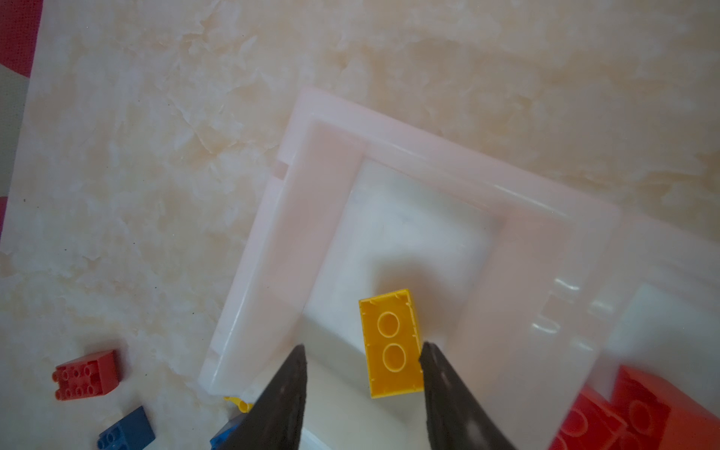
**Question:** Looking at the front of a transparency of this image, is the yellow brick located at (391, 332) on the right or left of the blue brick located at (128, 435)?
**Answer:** right

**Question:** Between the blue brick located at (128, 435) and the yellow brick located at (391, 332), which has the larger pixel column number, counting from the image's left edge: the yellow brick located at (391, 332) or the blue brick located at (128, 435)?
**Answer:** the yellow brick

